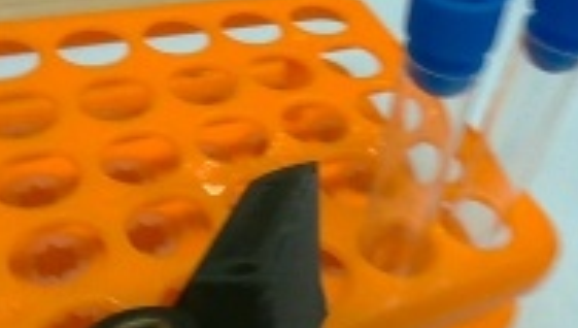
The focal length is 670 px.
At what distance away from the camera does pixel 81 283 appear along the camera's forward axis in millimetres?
140

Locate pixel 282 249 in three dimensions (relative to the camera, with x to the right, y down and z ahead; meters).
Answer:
(0.000, 0.010, 0.082)

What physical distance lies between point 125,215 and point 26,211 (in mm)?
20

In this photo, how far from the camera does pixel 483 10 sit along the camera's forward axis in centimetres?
9.9

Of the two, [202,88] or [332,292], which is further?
[202,88]

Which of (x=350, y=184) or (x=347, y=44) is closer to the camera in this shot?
(x=350, y=184)

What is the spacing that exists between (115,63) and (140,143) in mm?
30

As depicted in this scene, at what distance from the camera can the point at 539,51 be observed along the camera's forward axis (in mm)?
121

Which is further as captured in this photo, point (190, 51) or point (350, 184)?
point (190, 51)

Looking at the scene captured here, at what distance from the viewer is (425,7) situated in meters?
0.102

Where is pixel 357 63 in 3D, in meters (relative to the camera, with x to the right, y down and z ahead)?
(0.024, -0.034, 0.230)

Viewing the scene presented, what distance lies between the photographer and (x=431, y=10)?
0.334ft

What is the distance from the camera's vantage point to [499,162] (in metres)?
0.142

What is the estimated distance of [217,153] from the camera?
0.171 metres

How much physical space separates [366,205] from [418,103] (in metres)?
0.046

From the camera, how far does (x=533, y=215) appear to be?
0.536 feet

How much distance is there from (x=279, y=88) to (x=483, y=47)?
0.099 metres
